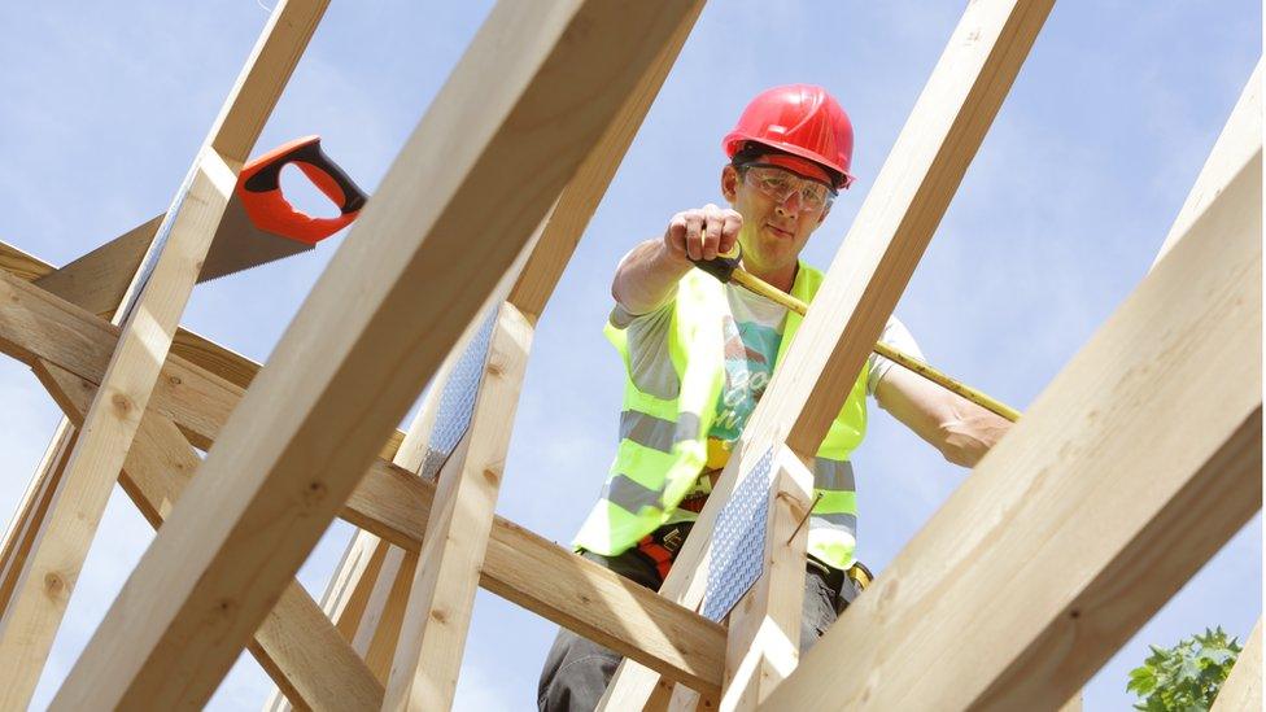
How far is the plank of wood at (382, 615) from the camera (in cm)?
610.2
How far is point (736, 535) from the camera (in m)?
5.988
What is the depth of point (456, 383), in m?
6.109
